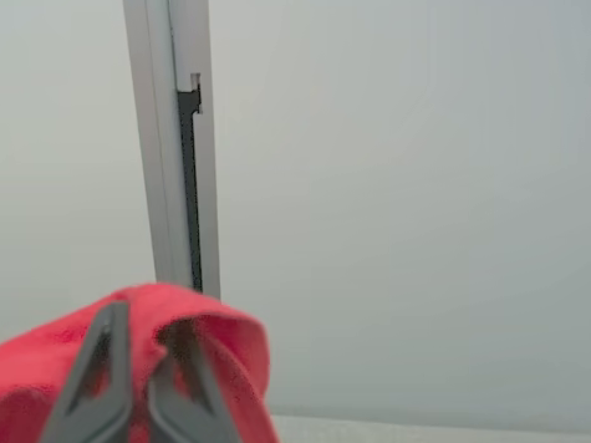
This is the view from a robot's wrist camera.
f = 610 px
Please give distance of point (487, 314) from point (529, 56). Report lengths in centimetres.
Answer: About 22.2 centimeters.
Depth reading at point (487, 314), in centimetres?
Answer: Somewhere near 59.7 centimeters.
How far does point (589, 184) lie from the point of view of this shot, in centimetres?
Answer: Roughly 54.4 centimeters.
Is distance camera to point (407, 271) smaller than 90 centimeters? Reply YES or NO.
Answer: YES
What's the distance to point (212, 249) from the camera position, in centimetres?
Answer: 58.2 centimeters or so.
